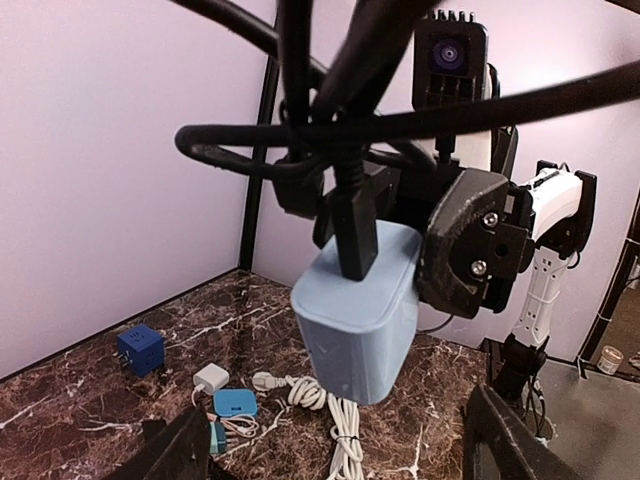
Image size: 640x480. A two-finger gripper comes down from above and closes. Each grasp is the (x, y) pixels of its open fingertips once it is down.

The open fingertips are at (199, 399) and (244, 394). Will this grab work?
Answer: No

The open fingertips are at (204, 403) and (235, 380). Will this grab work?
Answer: Yes

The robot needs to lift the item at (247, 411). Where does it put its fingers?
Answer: [[207, 410], [235, 385]]

